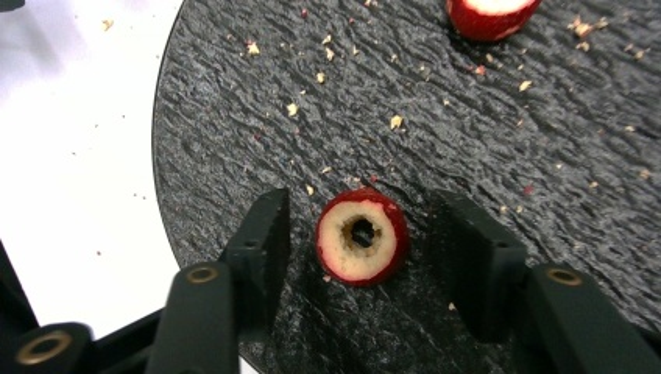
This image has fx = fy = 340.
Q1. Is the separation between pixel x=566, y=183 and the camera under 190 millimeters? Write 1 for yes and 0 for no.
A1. 1

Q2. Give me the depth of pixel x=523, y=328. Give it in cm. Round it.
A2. 6 centimeters

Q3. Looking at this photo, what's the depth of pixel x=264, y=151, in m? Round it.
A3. 0.13 meters

